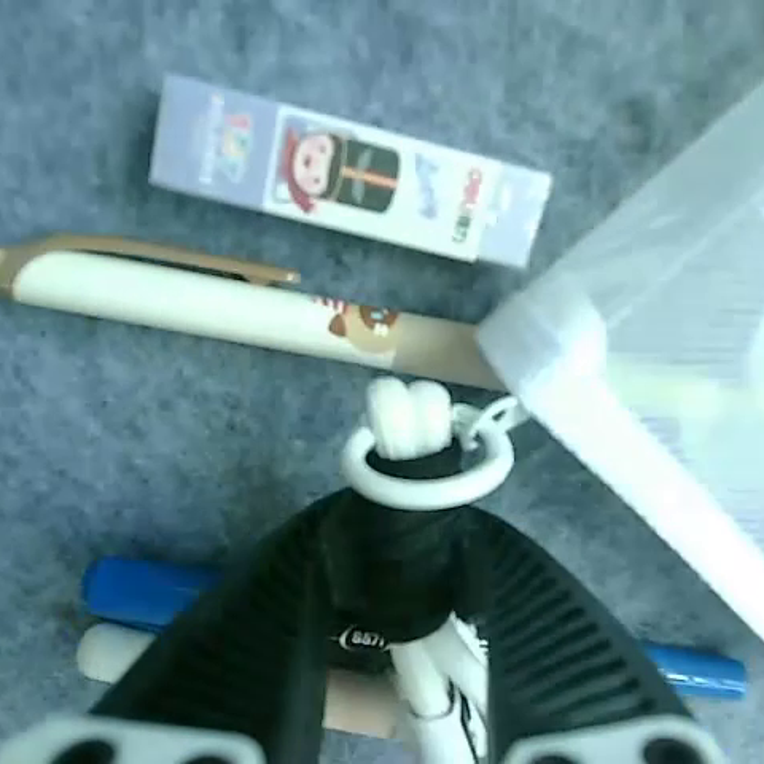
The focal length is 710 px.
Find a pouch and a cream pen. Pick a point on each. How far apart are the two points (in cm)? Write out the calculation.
Pouch: pixel (747, 382), depth ≈ 14.3 cm
Cream pen: pixel (204, 296), depth ≈ 12.4 cm
Difference across the image ≈ 10.3 cm
Depth difference = 14.3 - 12.4 = 1.9 cm
Total distance = √(difference across the image² + depth difference²) = √(10.3² + 1.9²) = 10.5 cm
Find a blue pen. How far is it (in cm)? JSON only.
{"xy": [144, 586], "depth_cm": 13.8}
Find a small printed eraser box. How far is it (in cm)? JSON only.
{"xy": [347, 169], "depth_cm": 11.0}
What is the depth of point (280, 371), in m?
0.137
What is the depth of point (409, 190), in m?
0.112
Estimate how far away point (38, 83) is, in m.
0.118
